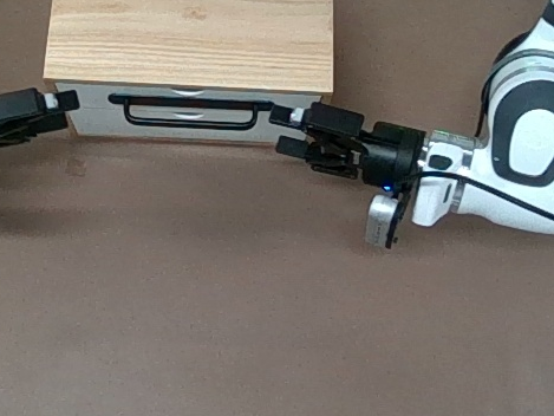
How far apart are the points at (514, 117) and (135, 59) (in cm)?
42.9
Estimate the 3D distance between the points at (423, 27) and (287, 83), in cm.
37.4
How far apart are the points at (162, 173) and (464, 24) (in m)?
0.521
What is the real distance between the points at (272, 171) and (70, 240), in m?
0.303
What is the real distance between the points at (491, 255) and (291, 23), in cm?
43.9
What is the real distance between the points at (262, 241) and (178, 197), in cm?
13.4
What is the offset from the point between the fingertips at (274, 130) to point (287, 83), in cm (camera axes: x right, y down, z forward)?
1.6, -5.7, 0.3
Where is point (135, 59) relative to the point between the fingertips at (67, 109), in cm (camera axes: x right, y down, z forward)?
7.6, -6.2, 3.3
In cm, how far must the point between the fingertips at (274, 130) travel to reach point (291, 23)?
13.7
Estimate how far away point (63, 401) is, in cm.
100.6
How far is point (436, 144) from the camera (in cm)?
82.6
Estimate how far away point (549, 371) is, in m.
1.016
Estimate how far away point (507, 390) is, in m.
1.005
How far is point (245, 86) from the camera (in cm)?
92.2
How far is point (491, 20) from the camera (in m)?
1.183
